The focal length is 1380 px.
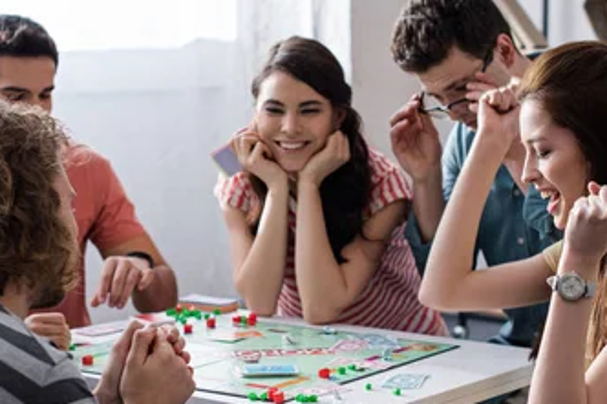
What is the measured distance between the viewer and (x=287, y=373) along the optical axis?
2.08 m

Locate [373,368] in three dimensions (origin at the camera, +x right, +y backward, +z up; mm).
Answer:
(108, -2109, -255)

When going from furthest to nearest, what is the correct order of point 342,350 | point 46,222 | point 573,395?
point 342,350
point 573,395
point 46,222

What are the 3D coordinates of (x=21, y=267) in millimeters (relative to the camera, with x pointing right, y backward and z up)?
(-279, -1366, -65)

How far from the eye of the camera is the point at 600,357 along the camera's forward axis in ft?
5.56

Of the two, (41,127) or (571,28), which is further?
(571,28)

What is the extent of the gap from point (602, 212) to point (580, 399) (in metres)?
0.23

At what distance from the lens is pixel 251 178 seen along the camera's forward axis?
108 inches

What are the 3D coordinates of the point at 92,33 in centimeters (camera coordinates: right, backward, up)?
(-57, -377, 46)

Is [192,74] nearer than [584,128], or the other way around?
[584,128]

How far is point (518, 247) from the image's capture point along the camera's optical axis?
8.45 ft

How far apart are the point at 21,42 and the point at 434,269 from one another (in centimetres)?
98

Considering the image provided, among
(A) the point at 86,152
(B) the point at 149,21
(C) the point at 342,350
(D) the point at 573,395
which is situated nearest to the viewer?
(D) the point at 573,395

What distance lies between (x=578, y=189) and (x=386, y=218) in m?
0.86

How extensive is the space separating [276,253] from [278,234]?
0.04 meters

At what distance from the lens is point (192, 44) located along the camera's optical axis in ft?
13.4

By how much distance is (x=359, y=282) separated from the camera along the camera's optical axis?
260cm

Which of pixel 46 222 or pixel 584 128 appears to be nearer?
pixel 46 222

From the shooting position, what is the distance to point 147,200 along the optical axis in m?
3.98

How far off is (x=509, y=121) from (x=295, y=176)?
68cm

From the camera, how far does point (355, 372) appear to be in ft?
6.84

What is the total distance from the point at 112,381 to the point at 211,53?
8.76 feet

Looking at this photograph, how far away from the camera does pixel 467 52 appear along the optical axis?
2.53 m
